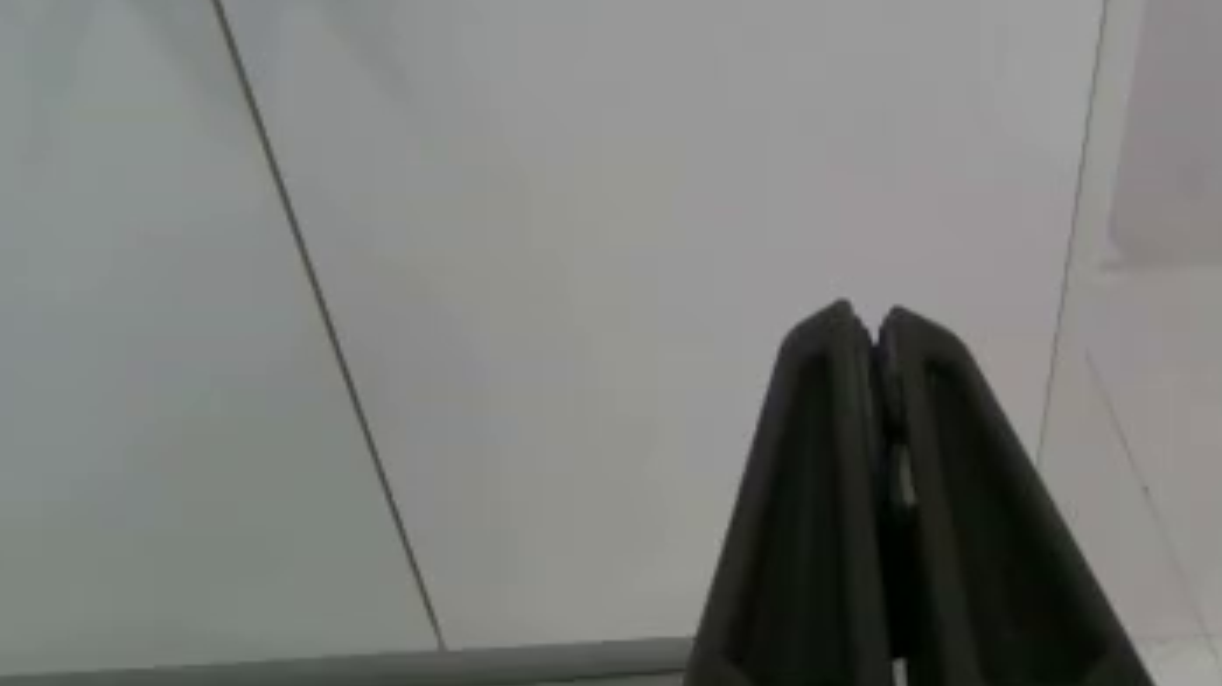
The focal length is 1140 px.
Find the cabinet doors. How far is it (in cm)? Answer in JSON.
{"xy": [691, 131], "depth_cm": 54.2}
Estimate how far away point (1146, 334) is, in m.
1.119
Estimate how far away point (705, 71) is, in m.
0.523
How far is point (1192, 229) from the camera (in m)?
1.266
